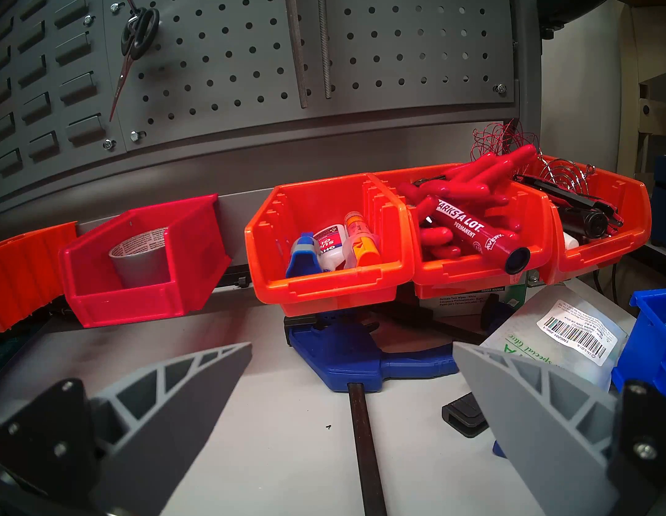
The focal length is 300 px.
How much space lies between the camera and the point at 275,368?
0.294m

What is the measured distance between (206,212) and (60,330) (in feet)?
1.230

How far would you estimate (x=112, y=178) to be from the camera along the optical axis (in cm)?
44.6

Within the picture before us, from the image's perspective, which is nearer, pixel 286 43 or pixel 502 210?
pixel 502 210

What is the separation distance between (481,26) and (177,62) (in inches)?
13.12

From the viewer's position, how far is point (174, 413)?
2.68 inches

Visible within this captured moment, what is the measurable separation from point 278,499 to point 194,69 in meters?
0.393

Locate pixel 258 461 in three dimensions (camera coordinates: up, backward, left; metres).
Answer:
(-0.148, -0.203, 0.056)

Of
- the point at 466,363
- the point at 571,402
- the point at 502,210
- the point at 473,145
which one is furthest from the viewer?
the point at 473,145

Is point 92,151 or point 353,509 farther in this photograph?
point 92,151

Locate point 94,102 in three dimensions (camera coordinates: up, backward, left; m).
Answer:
(0.178, -0.300, 0.274)

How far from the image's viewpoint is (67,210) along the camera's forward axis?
45.9 centimetres

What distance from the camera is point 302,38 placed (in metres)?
0.291

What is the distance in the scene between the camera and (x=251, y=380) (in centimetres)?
28.2

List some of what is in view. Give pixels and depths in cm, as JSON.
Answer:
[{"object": "blue clamp", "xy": [347, 360], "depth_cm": 25.6}]

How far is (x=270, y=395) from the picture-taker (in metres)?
0.262

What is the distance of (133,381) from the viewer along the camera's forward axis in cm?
6.9

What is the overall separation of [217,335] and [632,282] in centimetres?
71.6
